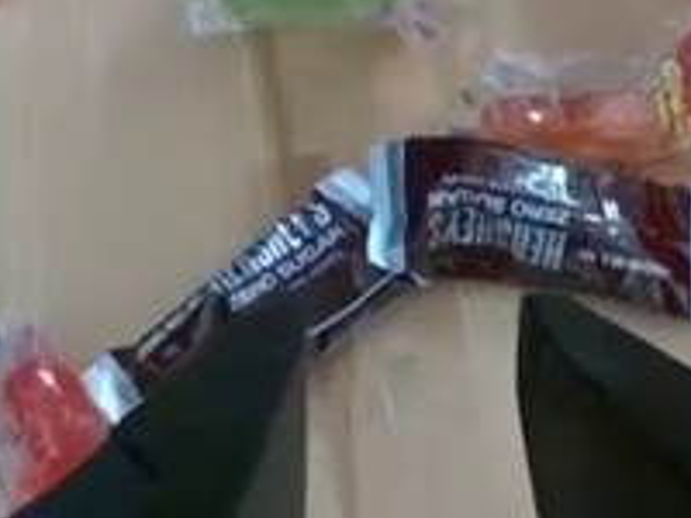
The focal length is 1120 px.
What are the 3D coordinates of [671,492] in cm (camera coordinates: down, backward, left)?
(1.5, -7.5, -2.1)

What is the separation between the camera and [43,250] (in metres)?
0.250

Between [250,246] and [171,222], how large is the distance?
0.029 metres

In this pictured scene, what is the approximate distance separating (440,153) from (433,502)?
0.219ft

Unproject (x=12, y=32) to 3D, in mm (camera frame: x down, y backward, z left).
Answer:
(-57, -277, 84)

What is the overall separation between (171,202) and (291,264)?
0.133 feet

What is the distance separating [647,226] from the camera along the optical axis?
222mm

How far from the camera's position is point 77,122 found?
10.37 inches

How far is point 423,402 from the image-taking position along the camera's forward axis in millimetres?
223

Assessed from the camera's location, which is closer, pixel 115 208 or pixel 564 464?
pixel 564 464

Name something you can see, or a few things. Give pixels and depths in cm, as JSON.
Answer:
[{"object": "dark brown mini bar", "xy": [561, 226], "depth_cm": 21.9}]

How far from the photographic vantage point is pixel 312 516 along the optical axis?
217mm

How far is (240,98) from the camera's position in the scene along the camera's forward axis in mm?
259

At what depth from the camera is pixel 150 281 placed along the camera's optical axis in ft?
0.797

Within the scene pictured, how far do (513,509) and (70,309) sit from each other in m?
0.102

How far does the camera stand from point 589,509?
9.0 cm
